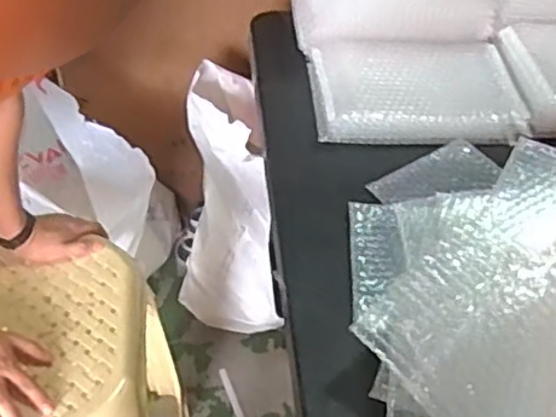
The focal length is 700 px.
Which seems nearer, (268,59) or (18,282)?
(18,282)

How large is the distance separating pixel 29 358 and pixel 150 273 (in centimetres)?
82.1

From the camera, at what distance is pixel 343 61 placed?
41.57 inches

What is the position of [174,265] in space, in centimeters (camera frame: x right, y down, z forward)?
(-25.5, 14.1, 176.2)

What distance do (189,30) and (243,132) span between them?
0.870ft

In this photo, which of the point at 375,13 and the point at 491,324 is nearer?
the point at 491,324

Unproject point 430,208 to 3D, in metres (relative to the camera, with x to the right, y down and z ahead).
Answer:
(0.189, 0.000, 0.861)

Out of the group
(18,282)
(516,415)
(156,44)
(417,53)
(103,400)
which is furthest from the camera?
(156,44)

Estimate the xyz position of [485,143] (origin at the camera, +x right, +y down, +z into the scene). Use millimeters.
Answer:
(305, -96, 1021)

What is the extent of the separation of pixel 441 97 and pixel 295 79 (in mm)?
233

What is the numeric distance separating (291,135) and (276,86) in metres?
0.12

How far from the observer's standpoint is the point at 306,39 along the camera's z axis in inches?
42.36

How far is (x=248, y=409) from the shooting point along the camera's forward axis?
152.6 centimetres

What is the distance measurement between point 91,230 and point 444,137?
52.5 centimetres

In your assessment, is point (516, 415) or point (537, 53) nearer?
point (516, 415)

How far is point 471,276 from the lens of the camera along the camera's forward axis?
70.7 cm

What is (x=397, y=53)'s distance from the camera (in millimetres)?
1087

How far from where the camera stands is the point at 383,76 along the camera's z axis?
1046 millimetres

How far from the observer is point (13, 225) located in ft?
3.13

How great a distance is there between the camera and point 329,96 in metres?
1.01

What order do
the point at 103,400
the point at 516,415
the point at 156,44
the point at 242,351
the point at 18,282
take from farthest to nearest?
the point at 242,351
the point at 156,44
the point at 18,282
the point at 103,400
the point at 516,415

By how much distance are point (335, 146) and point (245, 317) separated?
0.69m

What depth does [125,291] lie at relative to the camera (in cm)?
98.9
